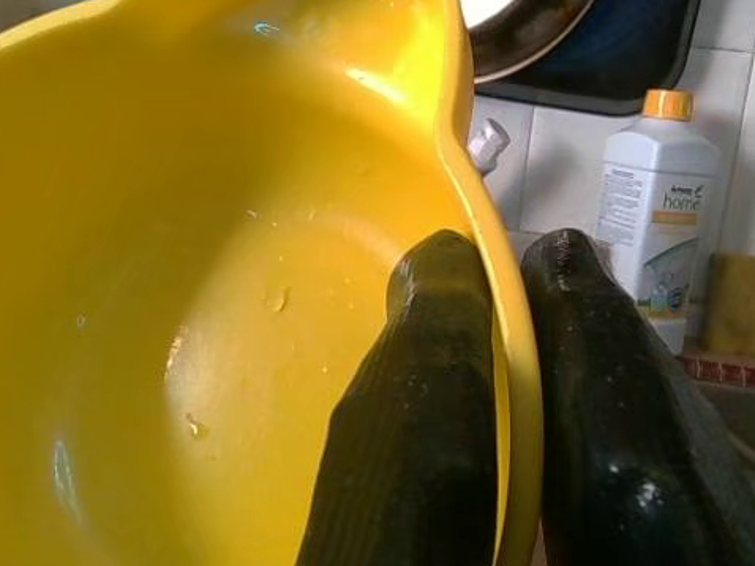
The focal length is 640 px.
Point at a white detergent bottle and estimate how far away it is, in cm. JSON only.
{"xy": [659, 171], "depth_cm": 50.8}
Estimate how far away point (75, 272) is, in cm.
13.8
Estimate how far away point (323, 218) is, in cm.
14.1
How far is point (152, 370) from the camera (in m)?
0.140
